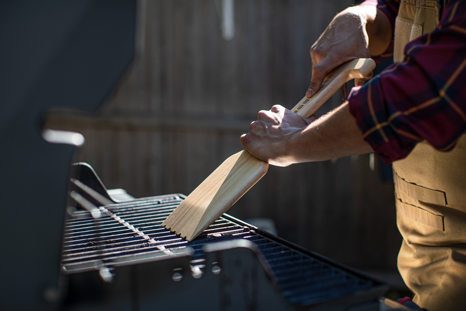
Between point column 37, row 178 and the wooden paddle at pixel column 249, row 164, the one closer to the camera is point column 37, row 178.
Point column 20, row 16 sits 33.6 cm from the camera.
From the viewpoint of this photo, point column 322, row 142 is 56.7 cm away.
